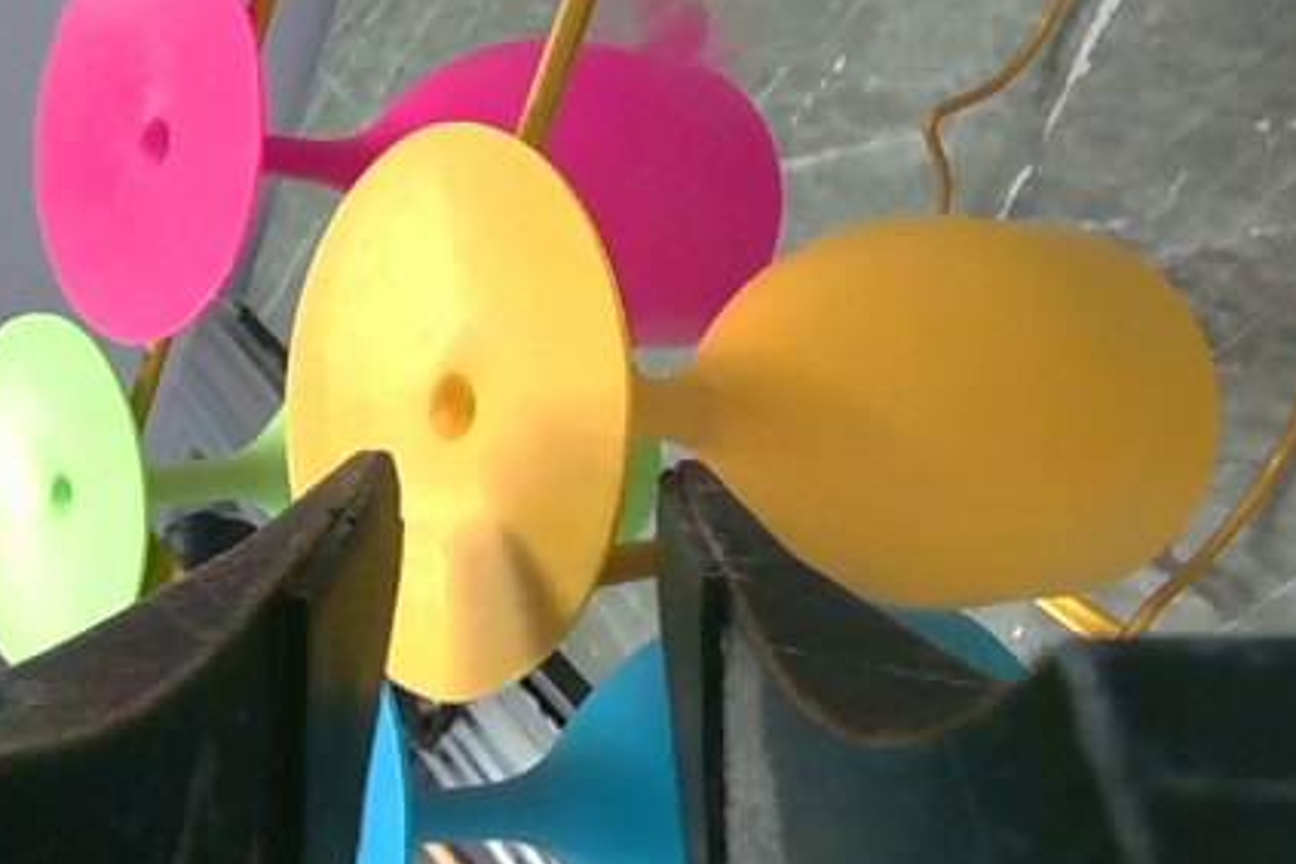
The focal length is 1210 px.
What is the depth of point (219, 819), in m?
0.080
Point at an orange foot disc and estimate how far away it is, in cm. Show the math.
Location: (461, 338)
Opposite edges: (459, 124), (459, 703)
Span in the image = 703 − 124 = 579 px
Actual span ≈ 7.3 cm
Distance = focal length × actual span ÷ span in the image = 1210 × 7.3 ÷ 579 = 15.3 cm
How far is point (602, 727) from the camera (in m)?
0.226
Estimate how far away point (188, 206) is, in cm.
20.9
